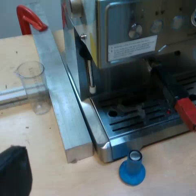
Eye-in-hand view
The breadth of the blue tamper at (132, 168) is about 4.8 centimeters.
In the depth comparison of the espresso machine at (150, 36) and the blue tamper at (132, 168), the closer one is the espresso machine.
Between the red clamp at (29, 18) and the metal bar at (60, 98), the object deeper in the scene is the red clamp.
